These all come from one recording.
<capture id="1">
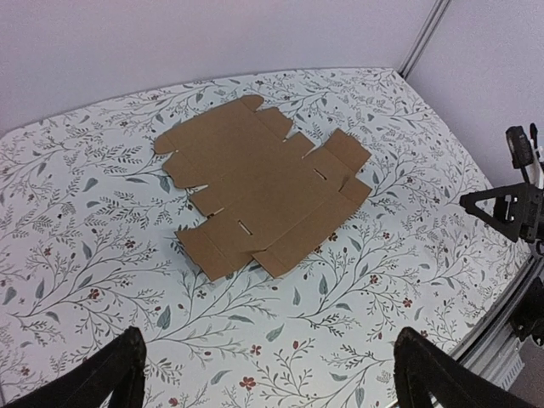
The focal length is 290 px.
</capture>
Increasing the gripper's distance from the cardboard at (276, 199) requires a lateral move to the left.
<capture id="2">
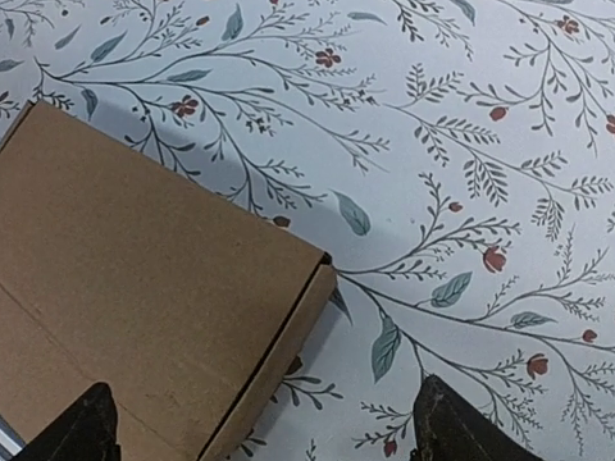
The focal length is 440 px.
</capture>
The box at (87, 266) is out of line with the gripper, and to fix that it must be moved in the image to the right.
